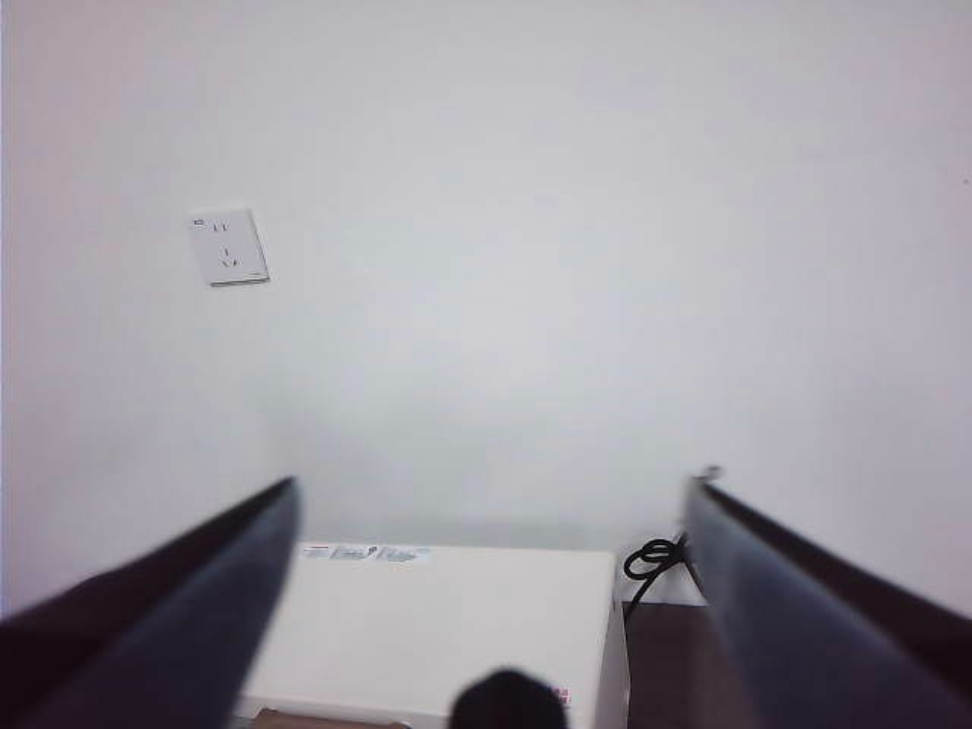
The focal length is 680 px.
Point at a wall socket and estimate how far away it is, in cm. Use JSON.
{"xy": [224, 234], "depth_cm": 79.9}
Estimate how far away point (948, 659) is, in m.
0.069
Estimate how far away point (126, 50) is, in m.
0.738
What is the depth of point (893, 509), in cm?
76.7
